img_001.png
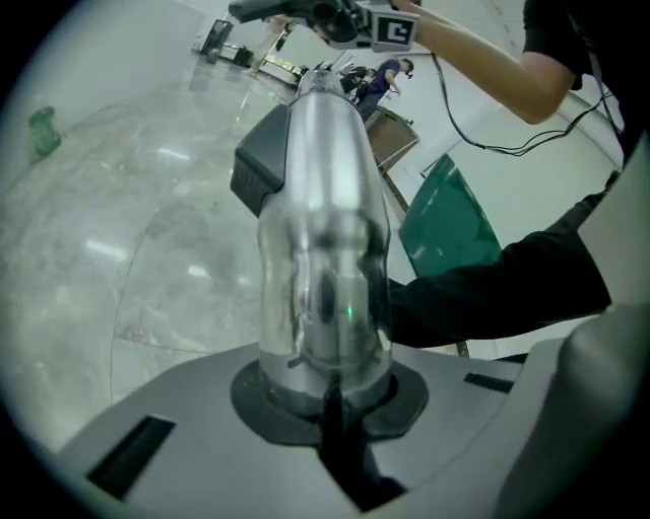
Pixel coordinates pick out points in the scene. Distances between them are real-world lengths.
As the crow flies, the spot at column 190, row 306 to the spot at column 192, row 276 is 5.9 cm.
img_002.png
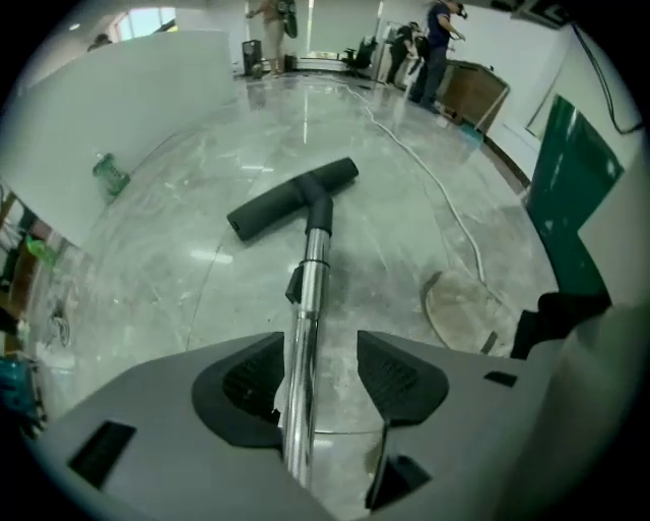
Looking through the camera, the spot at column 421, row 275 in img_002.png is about 22.5 cm away.
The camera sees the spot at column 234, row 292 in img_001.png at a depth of 29.1 cm.
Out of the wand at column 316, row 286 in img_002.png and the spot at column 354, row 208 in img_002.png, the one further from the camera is the spot at column 354, row 208 in img_002.png.
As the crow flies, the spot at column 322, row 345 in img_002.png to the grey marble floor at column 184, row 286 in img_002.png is 22.7 cm.
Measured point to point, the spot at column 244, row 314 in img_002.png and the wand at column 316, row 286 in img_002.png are 10.7 cm apart.
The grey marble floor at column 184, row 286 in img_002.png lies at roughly 19.0 cm from the camera.
